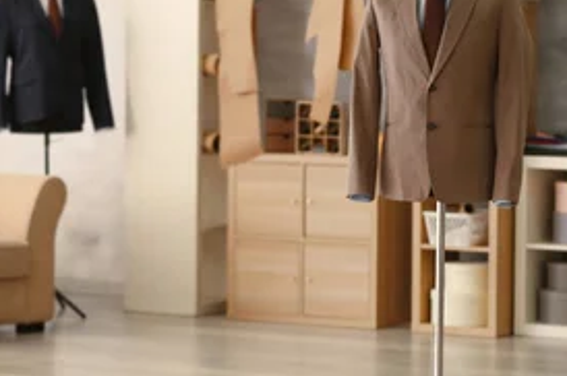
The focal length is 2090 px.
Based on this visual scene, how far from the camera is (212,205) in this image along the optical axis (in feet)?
33.0

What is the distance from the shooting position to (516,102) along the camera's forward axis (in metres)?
5.64

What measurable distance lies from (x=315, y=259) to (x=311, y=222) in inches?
6.8

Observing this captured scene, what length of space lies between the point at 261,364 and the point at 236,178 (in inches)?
63.3

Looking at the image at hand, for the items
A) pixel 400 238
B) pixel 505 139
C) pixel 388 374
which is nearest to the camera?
pixel 505 139

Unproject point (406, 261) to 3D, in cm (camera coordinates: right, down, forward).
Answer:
(58, 34, 979)

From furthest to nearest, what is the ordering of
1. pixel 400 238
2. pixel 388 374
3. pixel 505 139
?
pixel 400 238
pixel 388 374
pixel 505 139

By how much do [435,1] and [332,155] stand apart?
3906 mm

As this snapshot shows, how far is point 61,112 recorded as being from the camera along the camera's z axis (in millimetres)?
9788

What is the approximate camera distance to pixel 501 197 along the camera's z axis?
5600mm

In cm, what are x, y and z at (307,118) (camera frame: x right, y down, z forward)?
(11, -32, 981)

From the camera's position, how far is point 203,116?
32.8 ft

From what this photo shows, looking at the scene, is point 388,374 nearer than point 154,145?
Yes

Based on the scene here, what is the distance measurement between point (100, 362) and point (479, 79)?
10.5ft

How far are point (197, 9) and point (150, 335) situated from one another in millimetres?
1594

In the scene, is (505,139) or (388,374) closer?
(505,139)

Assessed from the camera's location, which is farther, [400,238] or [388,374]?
[400,238]

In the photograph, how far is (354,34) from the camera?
9.52 m

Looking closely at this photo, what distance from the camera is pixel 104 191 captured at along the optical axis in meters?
10.8

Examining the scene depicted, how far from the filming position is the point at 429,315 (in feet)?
30.9

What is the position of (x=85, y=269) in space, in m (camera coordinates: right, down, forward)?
(-1.03, 0.43, 10.89)

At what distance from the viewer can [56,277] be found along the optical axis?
11.0 metres

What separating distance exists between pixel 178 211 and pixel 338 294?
0.91 meters
